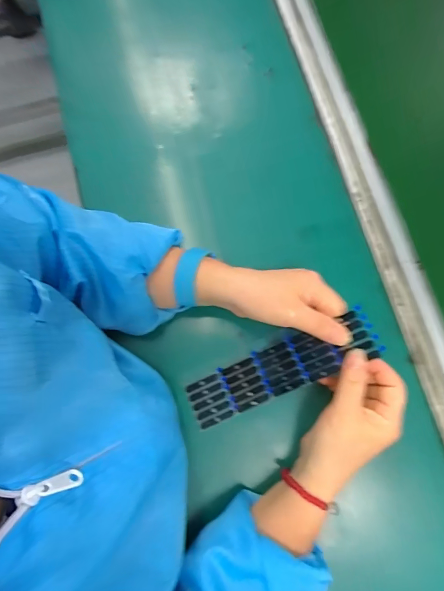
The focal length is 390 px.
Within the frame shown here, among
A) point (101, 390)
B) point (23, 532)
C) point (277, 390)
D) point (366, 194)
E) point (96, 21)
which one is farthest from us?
point (96, 21)

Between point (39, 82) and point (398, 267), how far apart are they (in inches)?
56.78

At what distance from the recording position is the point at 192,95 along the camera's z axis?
1.091 meters

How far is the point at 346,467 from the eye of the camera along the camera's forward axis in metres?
0.327

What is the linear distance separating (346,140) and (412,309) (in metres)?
0.206

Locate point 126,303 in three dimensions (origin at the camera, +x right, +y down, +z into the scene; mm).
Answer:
(-87, 8, 359)

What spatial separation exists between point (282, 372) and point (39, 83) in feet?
4.752

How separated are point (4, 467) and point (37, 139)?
3.964 ft

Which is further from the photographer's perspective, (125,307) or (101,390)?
(125,307)

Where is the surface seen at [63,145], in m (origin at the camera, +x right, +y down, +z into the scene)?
(-0.492, -0.464, 1.220)

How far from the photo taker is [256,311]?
0.351m

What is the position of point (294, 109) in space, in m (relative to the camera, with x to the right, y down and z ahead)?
(0.193, -0.492, 1.042)

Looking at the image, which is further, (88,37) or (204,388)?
(88,37)

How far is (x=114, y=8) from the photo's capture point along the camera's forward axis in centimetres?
97.9

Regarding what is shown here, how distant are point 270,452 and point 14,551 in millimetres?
254

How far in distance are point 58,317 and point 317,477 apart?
249 millimetres

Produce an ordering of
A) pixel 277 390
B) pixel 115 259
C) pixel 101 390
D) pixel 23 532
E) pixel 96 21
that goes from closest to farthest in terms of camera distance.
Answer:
1. pixel 23 532
2. pixel 101 390
3. pixel 115 259
4. pixel 277 390
5. pixel 96 21

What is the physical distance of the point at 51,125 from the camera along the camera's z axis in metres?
1.117

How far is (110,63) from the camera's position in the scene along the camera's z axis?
109.8cm

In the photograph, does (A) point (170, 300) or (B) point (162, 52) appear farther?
(B) point (162, 52)

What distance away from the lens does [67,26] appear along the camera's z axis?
1054 mm

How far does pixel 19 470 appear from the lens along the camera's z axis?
212 millimetres

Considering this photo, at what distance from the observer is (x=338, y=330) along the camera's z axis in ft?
1.135
